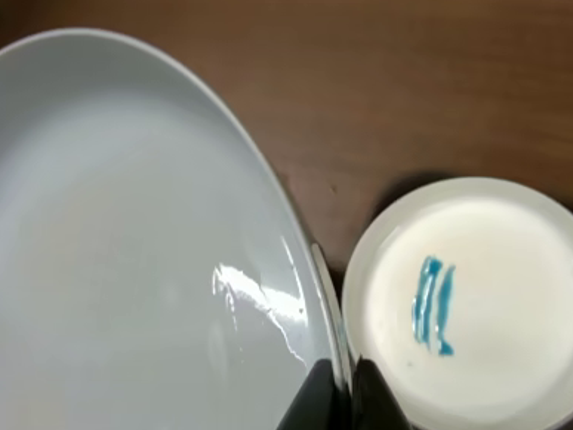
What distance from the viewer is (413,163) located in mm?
394

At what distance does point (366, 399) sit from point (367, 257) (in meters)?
0.28

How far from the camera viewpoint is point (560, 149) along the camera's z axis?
0.36 m

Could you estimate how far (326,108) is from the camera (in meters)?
0.45

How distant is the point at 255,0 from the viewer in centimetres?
53.4

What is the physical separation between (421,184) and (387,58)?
13.9 centimetres

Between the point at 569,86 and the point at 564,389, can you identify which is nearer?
the point at 564,389

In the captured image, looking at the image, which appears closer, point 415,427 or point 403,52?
point 415,427

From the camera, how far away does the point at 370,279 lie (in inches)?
13.88

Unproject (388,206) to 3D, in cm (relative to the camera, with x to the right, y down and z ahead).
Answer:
(7.8, -0.6, 36.0)

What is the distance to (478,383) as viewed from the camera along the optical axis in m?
0.31

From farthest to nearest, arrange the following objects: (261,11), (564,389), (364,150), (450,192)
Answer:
(261,11)
(364,150)
(450,192)
(564,389)

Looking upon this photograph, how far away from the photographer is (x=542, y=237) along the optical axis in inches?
12.49

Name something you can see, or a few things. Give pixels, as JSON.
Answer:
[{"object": "held plate", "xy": [98, 266]}]

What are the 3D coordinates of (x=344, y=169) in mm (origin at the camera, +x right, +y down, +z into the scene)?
(51, -39, 414)

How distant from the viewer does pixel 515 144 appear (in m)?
0.37

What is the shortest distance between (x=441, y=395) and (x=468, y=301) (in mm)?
67

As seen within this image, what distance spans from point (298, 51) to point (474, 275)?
11.27 inches
